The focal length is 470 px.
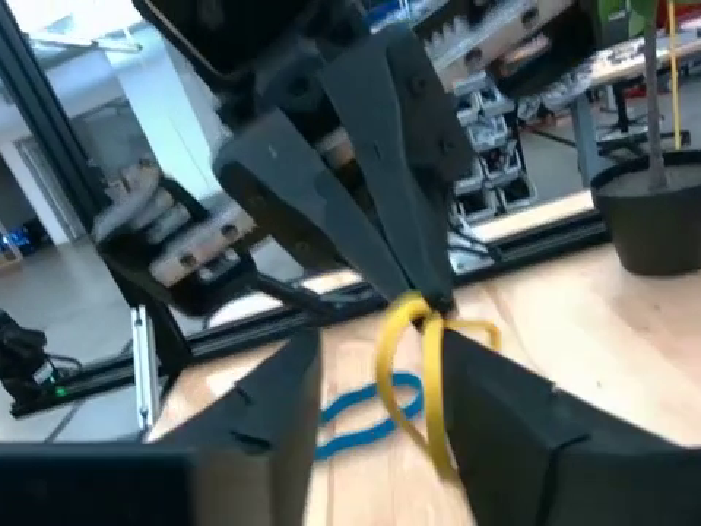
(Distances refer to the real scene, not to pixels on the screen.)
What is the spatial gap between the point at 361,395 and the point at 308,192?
35.8 cm

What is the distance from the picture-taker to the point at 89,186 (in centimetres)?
54.2

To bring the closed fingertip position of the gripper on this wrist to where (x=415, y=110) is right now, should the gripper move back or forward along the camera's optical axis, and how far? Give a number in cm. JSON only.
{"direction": "forward", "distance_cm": 3.2}

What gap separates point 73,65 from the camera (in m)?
4.491

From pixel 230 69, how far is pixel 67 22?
539.1 centimetres

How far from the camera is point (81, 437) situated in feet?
7.368

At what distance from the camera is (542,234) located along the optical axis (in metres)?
0.605

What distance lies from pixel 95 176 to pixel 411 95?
52.3cm

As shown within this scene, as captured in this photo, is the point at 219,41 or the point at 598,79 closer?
the point at 219,41

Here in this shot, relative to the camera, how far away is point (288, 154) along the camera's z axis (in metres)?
0.137

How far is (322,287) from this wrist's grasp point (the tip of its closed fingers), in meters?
0.607

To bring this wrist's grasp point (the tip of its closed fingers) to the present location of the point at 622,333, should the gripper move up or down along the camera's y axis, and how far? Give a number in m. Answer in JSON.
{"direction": "down", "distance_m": 0.043}

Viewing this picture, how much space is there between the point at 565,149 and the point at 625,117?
1.304 feet

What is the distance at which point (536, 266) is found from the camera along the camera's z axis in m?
0.575

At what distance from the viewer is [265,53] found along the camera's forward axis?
0.530 ft

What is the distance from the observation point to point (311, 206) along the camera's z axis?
0.129 m

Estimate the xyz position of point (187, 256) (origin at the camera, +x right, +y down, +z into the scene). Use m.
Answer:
(-0.062, -0.003, 0.178)

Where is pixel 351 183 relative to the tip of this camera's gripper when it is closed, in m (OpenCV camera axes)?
(-0.006, -0.042, 0.025)

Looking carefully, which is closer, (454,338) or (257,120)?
(454,338)

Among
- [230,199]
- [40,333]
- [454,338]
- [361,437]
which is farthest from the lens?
[40,333]

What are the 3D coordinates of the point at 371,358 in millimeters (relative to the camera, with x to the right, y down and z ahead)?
(22, 104, 514)

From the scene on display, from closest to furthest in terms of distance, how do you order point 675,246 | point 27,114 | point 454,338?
point 454,338 < point 675,246 < point 27,114

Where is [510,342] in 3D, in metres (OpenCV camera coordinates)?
(0.153, 0.076, 0.459)

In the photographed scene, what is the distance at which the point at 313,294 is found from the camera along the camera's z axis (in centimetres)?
61.0

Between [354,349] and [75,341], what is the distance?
10.078ft

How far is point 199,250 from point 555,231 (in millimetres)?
531

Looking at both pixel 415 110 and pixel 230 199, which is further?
pixel 230 199
